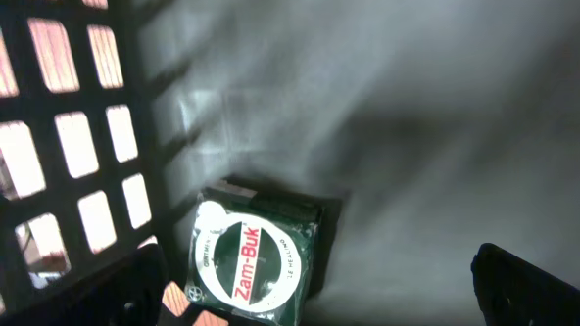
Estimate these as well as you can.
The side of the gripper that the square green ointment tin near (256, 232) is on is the left.
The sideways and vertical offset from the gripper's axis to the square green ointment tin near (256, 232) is 29 mm left and 32 mm down.
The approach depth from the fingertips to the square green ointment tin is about 51 mm.
